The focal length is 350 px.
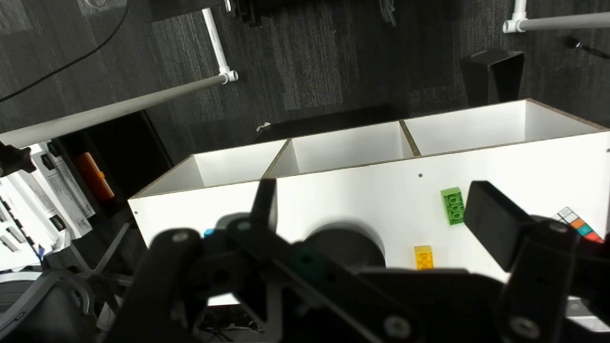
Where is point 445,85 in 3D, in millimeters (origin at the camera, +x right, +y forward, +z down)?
(566, 1426, -362)

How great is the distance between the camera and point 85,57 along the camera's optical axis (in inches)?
63.64

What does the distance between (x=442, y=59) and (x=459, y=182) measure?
944 millimetres

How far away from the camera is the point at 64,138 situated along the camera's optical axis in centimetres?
128.3

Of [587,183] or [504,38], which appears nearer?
[587,183]

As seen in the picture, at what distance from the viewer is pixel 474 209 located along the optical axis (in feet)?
0.504

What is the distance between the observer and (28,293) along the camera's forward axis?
1380 mm

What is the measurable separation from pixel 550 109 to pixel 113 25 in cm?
170.0

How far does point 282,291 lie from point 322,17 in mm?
1474

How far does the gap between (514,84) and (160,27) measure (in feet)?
4.701

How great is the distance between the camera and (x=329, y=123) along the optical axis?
5.094 feet

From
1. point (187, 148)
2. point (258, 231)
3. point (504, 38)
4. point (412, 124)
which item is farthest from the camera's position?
point (187, 148)

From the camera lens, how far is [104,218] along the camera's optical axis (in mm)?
1283

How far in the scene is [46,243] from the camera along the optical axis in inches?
44.69

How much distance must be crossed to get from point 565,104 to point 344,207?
1.224m

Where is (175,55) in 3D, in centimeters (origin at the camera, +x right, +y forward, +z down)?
(-58.5, 156.4, -52.9)

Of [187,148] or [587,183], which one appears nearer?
[587,183]

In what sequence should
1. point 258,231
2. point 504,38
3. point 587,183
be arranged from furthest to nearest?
1. point 504,38
2. point 587,183
3. point 258,231

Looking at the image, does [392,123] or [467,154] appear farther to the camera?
[392,123]

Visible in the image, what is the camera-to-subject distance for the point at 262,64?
1514 millimetres

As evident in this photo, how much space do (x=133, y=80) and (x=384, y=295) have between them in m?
1.826

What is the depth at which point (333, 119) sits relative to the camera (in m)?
1.548

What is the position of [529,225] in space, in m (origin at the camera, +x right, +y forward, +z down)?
(0.078, 0.122, 0.018)
